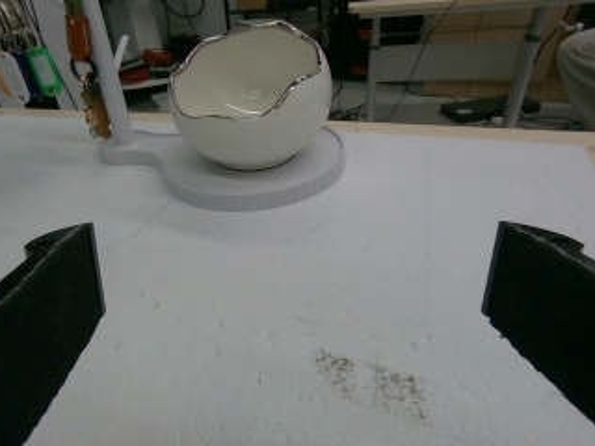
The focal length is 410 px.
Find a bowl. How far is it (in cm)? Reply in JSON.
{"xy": [250, 82], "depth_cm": 37.9}
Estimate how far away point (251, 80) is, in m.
0.378
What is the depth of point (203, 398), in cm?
18.8
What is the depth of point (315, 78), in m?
0.296
